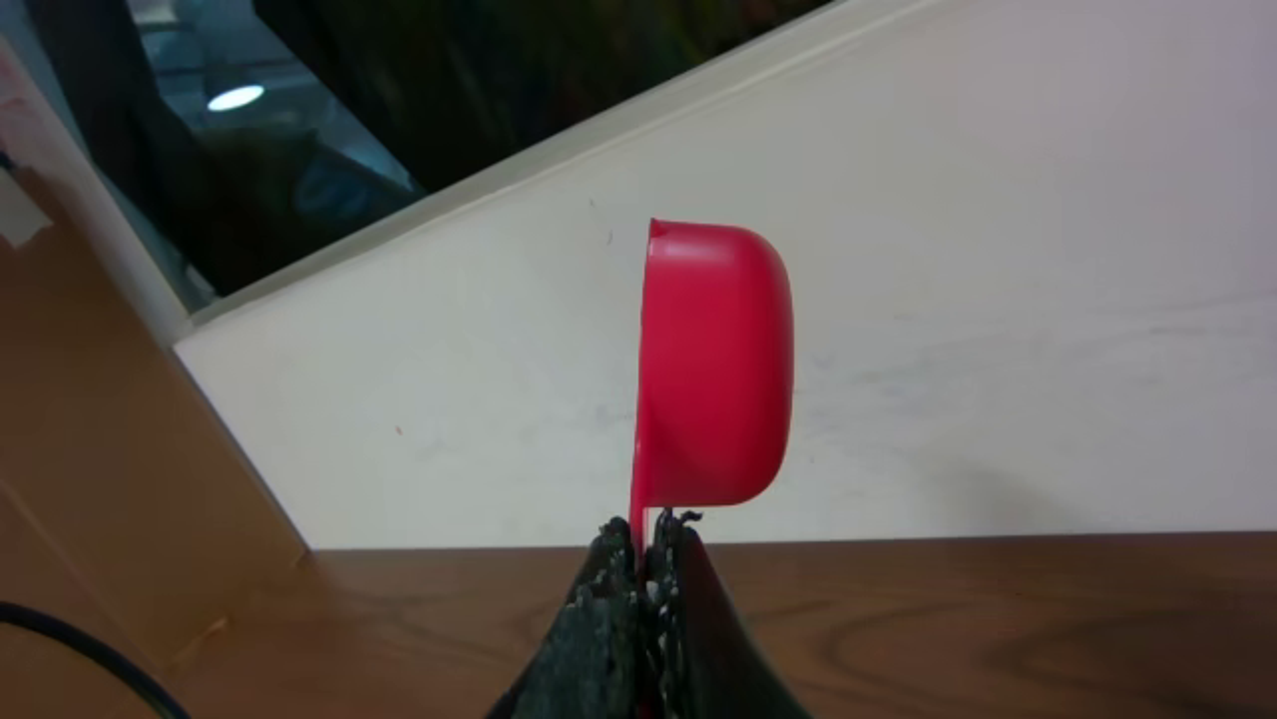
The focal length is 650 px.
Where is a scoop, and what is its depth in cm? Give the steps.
Pixel: (715, 346)
Opposite edges: (707, 506), (723, 226)
Apparent size = sqrt((723 - 707)**2 + (506 - 226)**2) = 280 px
Actual size ~ 4.4 cm
Distance from the camera = focal length * actual size / apparent size = 650 * 4.4 / 280 = 10.2 cm
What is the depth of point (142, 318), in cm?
86.1
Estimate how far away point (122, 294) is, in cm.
84.7
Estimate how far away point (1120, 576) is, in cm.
39.5
